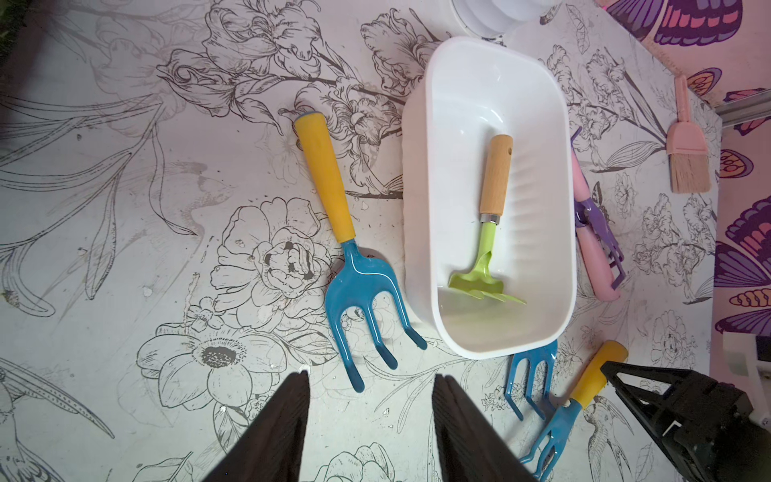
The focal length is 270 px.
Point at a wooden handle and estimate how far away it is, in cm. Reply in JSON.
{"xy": [502, 144], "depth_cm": 28.2}
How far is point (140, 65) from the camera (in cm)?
19.5
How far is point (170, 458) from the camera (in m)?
0.192
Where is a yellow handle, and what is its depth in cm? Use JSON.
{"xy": [311, 129], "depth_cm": 21.5}
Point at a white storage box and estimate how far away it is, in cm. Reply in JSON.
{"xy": [486, 92], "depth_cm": 27.6}
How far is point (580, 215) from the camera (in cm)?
34.0
